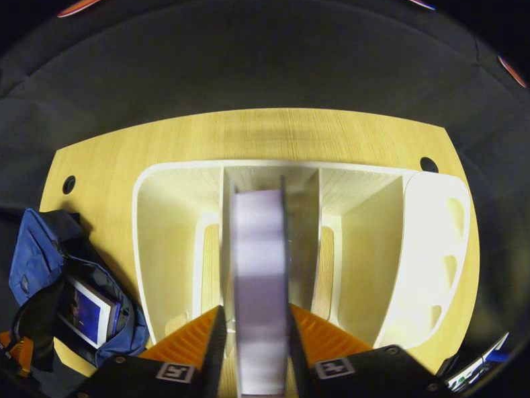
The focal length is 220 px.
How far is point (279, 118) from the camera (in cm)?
37.9
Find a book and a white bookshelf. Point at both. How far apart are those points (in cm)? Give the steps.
Book: pixel (256, 286), depth ≈ 13.8 cm
White bookshelf: pixel (164, 240), depth ≈ 24.3 cm
Gap in the image plane ≈ 10.7 cm
Depth gap = 24.3 − 13.8 = 10.5 cm
Total distance = √(gap in the image plane² + depth gap²) = √(10.7² + 10.5²) = 15.0 cm
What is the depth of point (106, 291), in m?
0.32
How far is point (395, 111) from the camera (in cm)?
32.4
